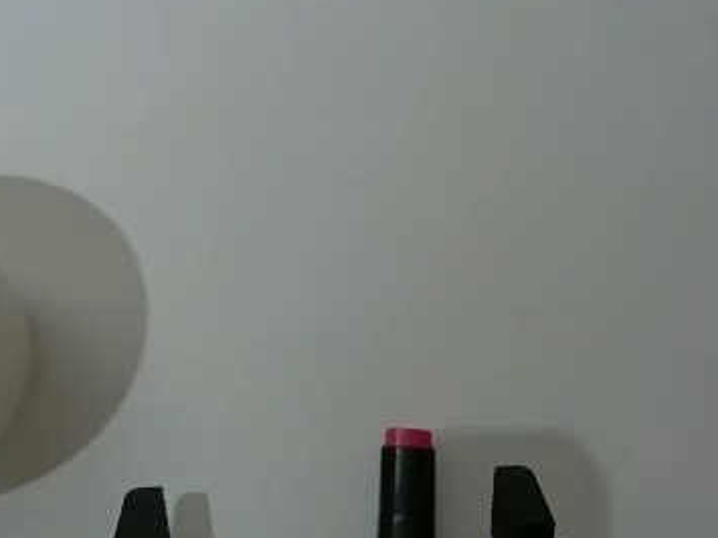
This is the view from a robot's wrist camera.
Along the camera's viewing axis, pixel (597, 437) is 23.4 cm out.
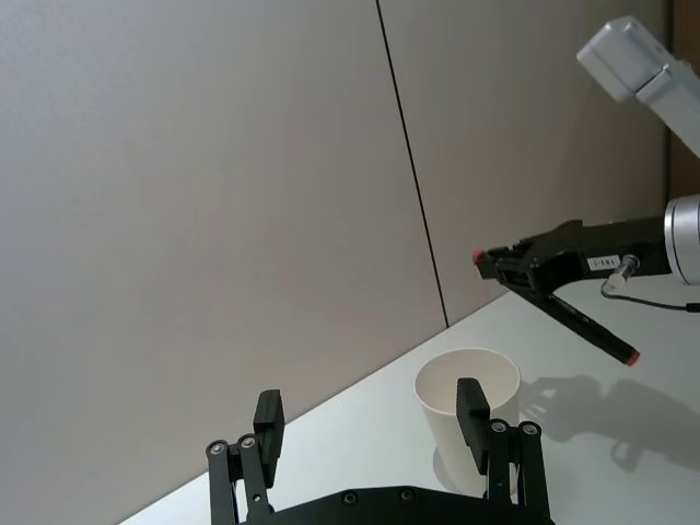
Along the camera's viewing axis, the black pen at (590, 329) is 31.5 cm out.
